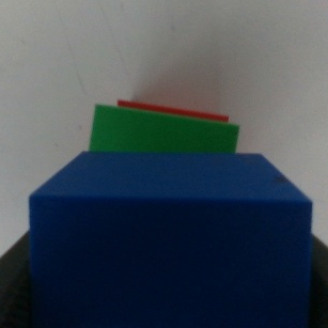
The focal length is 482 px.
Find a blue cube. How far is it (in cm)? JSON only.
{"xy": [169, 232], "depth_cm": 9.5}
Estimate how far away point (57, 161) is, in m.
0.261
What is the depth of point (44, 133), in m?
0.261
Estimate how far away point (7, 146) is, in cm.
26.2
